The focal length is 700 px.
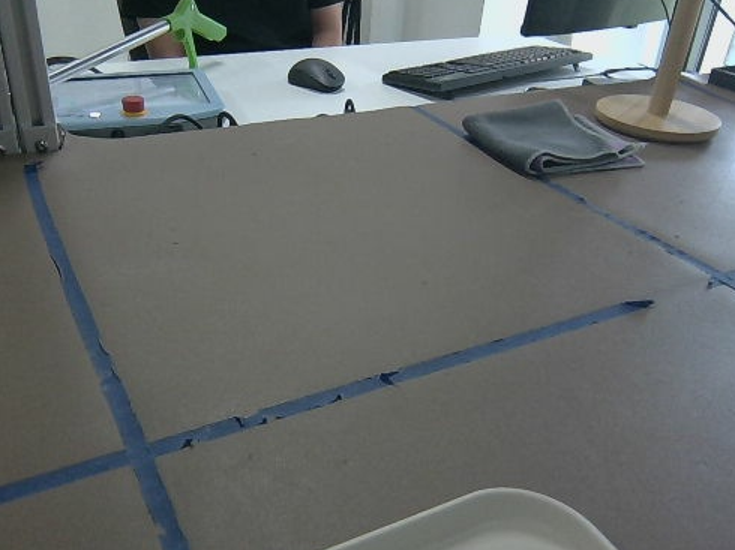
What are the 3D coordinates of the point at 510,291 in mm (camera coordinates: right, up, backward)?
(91, -11, -448)

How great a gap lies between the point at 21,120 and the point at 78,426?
0.344 meters

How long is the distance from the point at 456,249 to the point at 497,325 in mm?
94

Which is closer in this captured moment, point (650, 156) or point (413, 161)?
point (413, 161)

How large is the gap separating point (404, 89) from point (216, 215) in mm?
758

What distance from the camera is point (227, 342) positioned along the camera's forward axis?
0.377m

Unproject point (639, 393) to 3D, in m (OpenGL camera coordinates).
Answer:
(0.141, -0.062, -0.366)

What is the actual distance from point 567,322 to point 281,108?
0.746m

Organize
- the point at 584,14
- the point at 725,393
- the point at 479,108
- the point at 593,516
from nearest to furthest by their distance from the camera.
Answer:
the point at 593,516
the point at 725,393
the point at 479,108
the point at 584,14

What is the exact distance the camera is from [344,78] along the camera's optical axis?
1.189 metres

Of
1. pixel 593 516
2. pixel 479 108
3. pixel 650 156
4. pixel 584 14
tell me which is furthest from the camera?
pixel 584 14

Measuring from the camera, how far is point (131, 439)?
0.307 meters

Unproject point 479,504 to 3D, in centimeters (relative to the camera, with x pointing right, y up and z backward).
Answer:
(4.5, -9.2, -27.9)

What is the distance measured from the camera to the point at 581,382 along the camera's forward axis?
1.214 feet

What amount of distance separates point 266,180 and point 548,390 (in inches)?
12.08

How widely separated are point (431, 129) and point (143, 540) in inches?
21.22

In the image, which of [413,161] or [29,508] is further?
[413,161]

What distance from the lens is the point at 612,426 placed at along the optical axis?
0.342 metres

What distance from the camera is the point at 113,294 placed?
0.410 metres

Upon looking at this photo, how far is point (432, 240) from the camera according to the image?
501mm

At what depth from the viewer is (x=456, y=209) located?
1.814 feet

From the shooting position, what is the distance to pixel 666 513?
0.297m

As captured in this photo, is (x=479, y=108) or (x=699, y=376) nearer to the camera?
(x=699, y=376)
